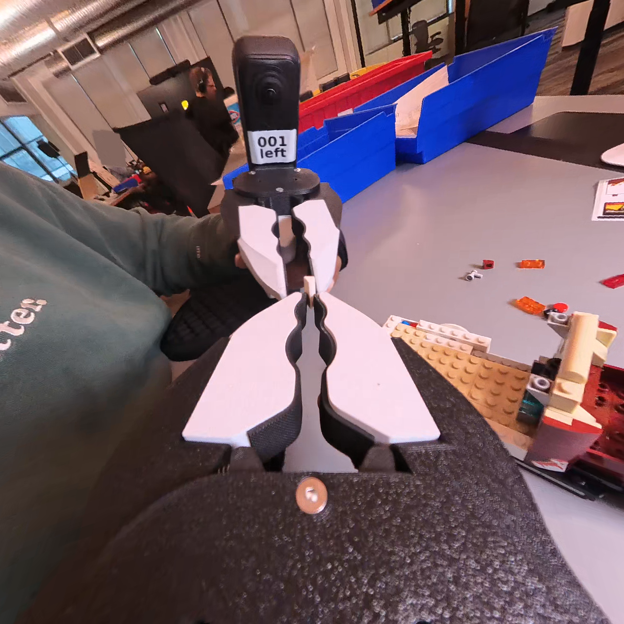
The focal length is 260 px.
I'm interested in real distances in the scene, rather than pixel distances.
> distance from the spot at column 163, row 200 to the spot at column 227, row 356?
That's roughly 4749 mm.
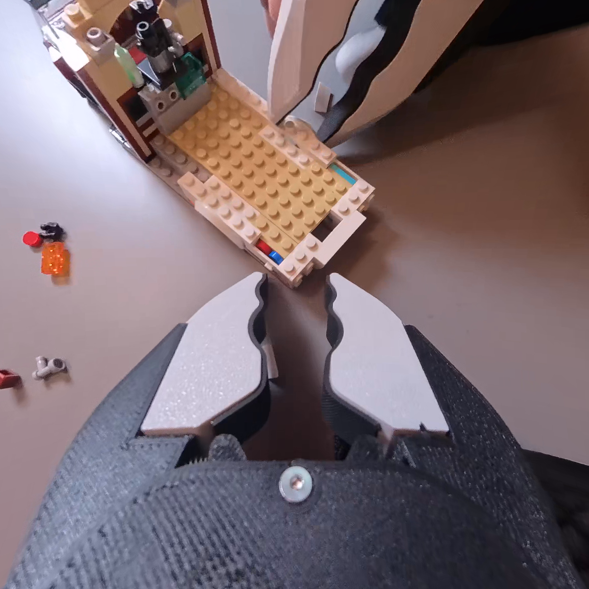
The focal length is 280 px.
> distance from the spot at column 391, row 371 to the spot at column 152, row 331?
That's roughly 118 mm.
